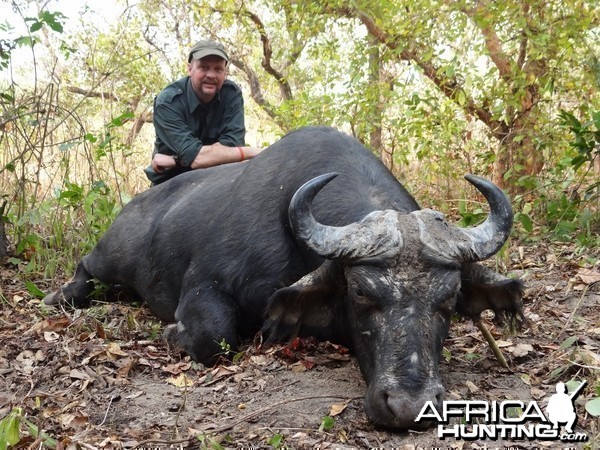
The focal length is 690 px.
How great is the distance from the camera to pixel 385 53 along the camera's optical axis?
7.98m

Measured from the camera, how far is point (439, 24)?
710 cm

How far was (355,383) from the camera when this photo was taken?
3865mm

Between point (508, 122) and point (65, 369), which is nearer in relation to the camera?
point (65, 369)

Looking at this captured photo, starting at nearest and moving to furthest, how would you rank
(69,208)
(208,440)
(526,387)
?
(208,440)
(526,387)
(69,208)

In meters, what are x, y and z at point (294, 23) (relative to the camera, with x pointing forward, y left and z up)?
(8.42, 0.07, 2.46)

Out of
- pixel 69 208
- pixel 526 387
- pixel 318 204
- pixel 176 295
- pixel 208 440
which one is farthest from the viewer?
pixel 69 208

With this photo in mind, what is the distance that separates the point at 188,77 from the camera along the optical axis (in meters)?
7.51

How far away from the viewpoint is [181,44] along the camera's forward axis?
15.2 metres

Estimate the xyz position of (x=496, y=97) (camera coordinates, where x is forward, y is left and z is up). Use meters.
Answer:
(7.92, -2.26, 1.47)

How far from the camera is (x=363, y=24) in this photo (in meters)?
8.94

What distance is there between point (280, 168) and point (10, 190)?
3926 millimetres

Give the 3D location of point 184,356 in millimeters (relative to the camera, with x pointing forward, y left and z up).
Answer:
(4875, 818, -931)

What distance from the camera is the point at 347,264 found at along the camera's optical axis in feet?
12.3

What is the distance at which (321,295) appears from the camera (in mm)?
4129

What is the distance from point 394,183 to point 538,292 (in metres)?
1.52

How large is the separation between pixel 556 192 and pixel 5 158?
5963 mm

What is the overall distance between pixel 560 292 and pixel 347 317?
2.13m

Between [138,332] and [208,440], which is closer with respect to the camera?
[208,440]

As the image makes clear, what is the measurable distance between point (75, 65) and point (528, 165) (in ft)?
33.7

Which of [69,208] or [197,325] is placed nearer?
[197,325]

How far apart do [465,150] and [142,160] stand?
5385 mm

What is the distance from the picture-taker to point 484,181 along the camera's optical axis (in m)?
3.88
